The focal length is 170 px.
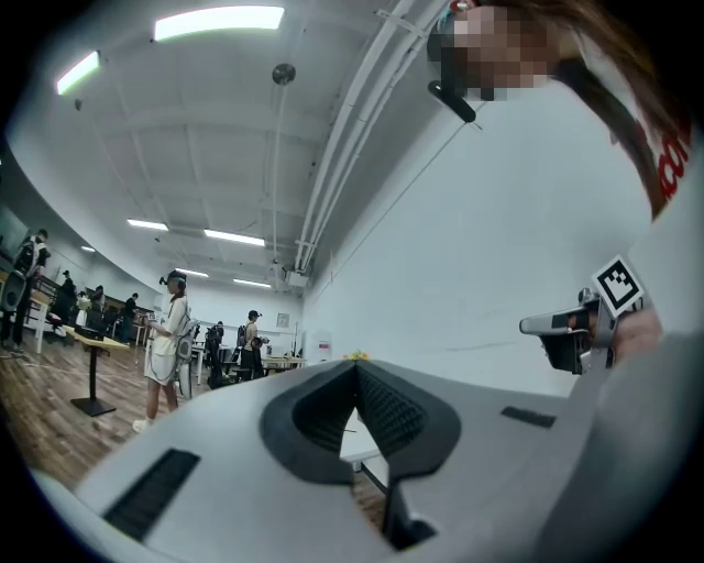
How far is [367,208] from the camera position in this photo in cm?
179.8

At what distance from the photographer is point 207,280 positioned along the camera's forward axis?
182.79 inches

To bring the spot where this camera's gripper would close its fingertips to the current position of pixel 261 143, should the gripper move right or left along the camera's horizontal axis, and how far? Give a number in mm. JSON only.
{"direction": "left", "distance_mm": 1406}

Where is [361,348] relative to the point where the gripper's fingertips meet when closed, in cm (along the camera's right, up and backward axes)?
(5.7, -55.5, -129.4)

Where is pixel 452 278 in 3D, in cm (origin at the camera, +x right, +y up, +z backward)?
(44.7, 0.4, -68.7)

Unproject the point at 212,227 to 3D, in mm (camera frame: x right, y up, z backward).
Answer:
(-3449, 1289, -3228)

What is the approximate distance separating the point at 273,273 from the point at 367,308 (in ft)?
15.78

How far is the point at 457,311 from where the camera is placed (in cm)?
63.8

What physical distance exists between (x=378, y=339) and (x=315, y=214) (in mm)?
2671

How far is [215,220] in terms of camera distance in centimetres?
306.9

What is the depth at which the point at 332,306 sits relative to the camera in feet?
7.96

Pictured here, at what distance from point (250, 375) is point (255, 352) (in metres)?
0.38

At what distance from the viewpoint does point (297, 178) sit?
100.80 inches

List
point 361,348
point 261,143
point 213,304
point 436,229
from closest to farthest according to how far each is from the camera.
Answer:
point 436,229 < point 361,348 < point 261,143 < point 213,304

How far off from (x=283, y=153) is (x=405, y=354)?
3042mm

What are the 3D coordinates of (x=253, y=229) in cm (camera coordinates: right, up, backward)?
(-236.8, 119.2, -347.1)

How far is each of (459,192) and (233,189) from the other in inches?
140.98

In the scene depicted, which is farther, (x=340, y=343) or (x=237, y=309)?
(x=237, y=309)

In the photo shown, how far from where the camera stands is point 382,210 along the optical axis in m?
1.42

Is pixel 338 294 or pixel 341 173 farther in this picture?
pixel 338 294

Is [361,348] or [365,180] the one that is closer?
[361,348]

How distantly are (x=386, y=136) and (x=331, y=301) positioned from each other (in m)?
2.33

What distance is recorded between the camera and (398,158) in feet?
4.11

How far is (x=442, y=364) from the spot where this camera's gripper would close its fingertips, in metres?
0.74

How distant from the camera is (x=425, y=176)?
0.92 meters

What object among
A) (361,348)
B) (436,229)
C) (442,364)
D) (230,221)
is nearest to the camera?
(442,364)

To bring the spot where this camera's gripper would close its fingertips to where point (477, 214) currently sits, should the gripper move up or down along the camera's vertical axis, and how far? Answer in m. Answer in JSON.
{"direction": "up", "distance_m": 0.331}
